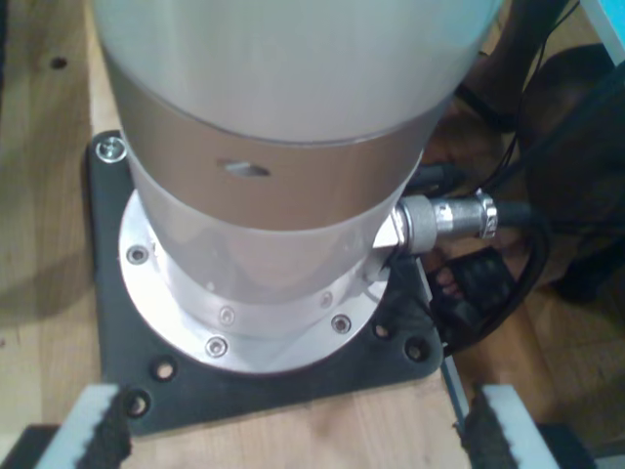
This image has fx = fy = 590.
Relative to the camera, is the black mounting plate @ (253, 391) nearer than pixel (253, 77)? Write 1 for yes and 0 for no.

0

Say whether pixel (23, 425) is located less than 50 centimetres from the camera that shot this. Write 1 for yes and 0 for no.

1

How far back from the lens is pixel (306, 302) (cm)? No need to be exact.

About 24 centimetres.

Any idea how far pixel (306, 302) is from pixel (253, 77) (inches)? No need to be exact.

About 6 inches.

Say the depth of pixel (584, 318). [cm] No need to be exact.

About 105 centimetres.

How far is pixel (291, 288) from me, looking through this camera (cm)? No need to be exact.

About 21 centimetres.

